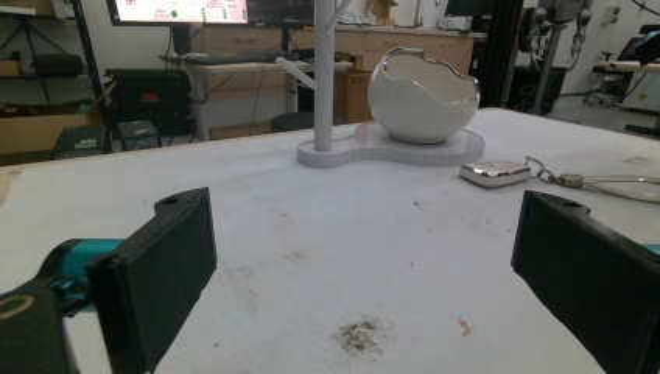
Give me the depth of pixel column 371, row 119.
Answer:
8 ft.
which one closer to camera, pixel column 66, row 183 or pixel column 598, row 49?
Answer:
Pixel column 66, row 183.
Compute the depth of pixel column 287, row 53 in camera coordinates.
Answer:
5 ft.
